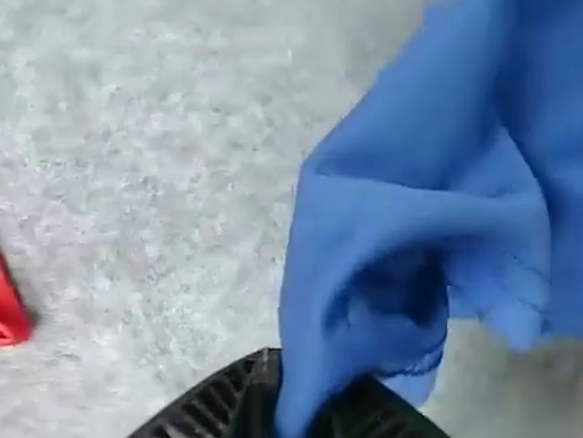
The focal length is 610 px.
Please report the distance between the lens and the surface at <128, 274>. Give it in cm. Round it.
23 cm.

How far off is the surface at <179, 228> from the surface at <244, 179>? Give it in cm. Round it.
3 cm.

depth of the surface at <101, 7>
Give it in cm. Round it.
21 cm.

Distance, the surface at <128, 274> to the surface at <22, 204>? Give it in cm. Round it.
4 cm.

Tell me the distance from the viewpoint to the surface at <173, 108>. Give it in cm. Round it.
21 cm.

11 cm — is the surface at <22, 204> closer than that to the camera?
No.

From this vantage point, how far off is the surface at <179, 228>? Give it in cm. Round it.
23 cm.

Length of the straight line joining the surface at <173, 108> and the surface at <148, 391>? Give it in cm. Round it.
11 cm.

